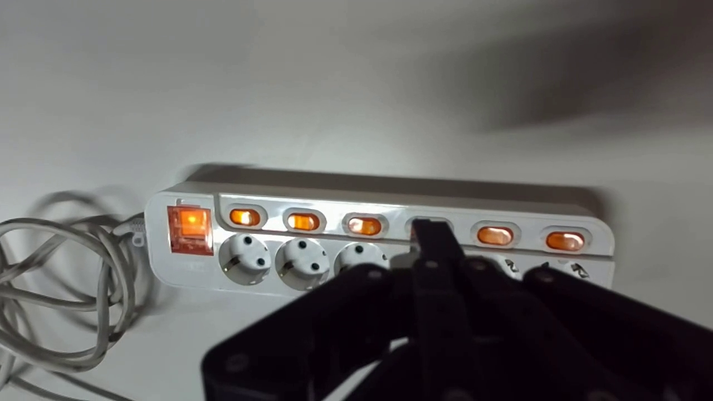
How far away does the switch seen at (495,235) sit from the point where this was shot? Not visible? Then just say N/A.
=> Approximately 25.7 cm
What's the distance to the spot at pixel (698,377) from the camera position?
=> Approximately 8.7 cm
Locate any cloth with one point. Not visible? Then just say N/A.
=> N/A
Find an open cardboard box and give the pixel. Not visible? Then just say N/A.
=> N/A
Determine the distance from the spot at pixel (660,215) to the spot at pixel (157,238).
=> Approximately 34.8 cm
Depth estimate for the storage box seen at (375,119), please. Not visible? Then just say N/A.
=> N/A
